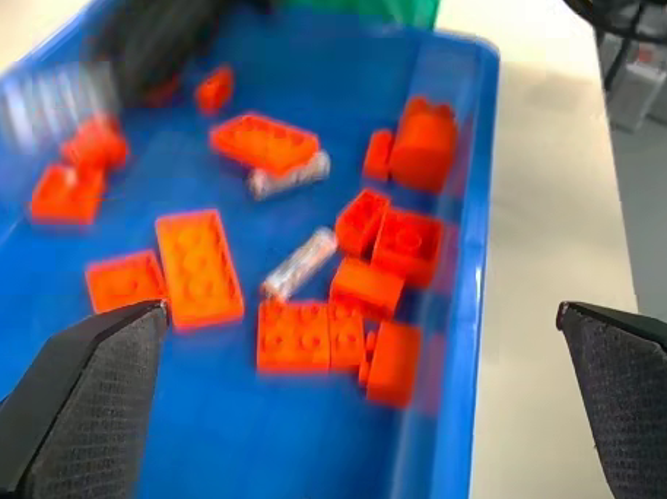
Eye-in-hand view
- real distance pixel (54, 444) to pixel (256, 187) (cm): 24.7
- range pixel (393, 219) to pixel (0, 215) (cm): 18.7
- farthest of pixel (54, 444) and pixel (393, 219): pixel (393, 219)
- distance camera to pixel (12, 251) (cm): 26.4
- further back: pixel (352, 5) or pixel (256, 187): pixel (352, 5)
